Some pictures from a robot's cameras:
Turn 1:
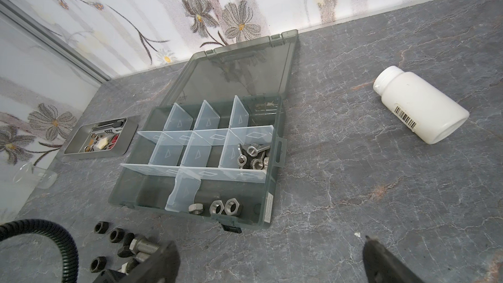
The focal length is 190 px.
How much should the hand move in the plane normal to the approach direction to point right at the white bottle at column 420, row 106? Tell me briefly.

Translate 183 millimeters to the right and 27 millimeters up.

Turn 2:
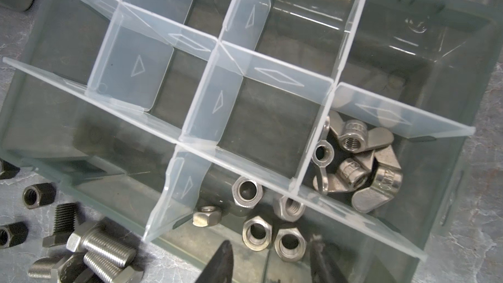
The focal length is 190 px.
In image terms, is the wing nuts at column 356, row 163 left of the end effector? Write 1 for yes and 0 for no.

0

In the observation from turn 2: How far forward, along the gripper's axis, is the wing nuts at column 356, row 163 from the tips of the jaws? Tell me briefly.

57 millimeters or so.

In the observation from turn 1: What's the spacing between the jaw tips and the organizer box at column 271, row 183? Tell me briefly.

162 millimeters, roughly.

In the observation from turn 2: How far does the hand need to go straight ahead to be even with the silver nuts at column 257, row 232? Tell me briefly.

48 millimeters along the approach axis.

